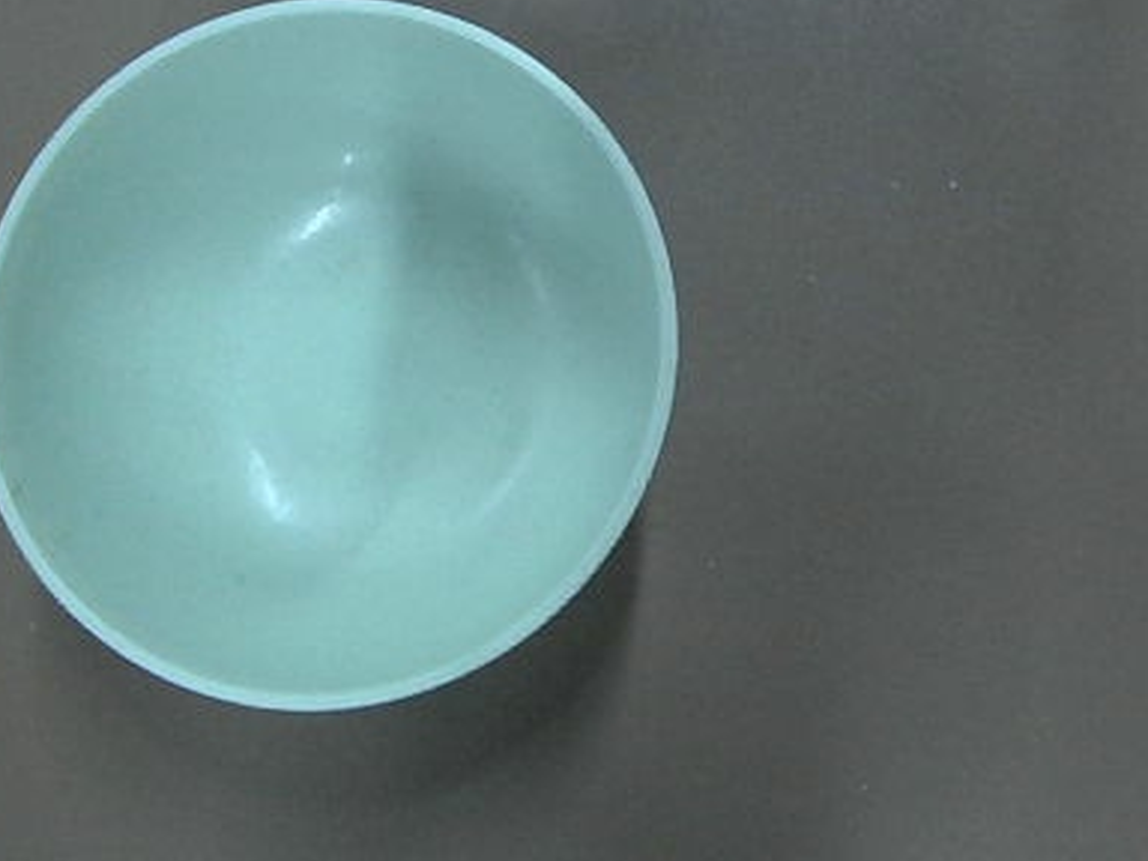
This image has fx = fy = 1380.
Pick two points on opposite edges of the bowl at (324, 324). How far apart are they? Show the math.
Physical span: about 13.3 cm
Opposite edges: (322, 1), (322, 707)
Span in pixels = 707 - 1 = 706 px
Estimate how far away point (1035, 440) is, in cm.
30.2
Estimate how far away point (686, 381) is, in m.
0.310
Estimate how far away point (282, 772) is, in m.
0.302
